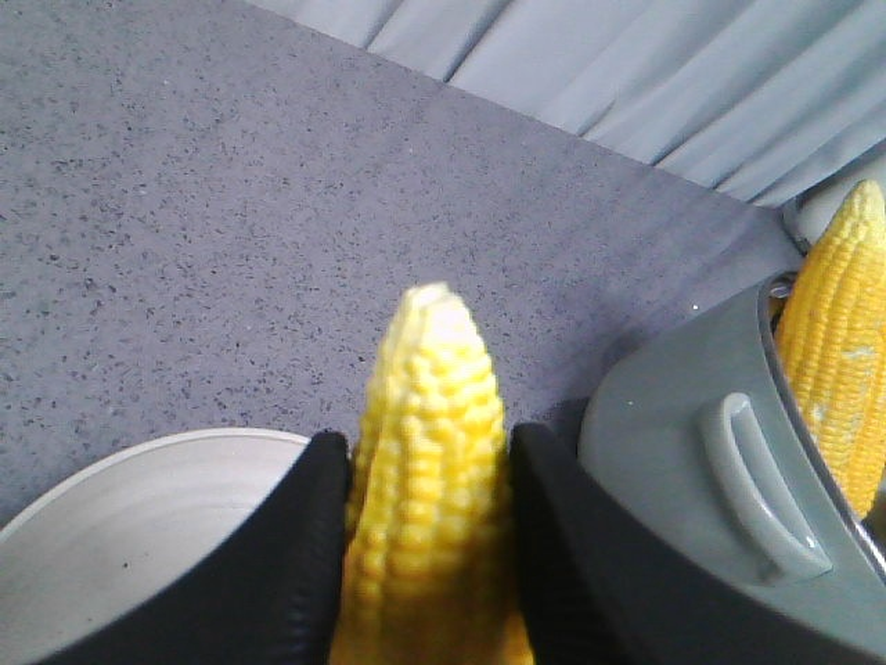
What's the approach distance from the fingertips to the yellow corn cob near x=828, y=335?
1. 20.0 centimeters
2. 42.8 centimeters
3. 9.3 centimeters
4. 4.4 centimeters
1.
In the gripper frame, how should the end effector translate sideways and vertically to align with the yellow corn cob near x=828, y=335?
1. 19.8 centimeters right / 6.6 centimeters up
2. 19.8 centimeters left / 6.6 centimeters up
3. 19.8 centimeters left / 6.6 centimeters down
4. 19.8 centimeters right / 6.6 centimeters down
4.
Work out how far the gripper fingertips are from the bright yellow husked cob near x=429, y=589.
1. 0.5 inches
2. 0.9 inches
2.
